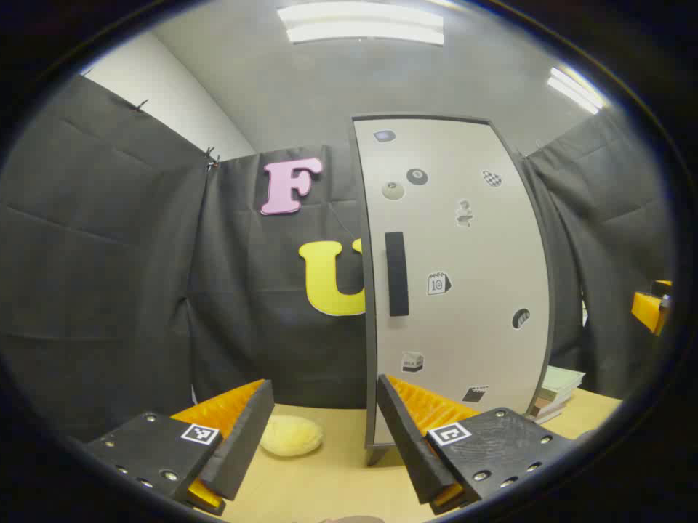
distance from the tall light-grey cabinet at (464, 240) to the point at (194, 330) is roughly 98.9 cm
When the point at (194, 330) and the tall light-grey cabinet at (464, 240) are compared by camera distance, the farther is the point at (194, 330).
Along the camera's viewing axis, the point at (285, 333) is 74.1 cm out.
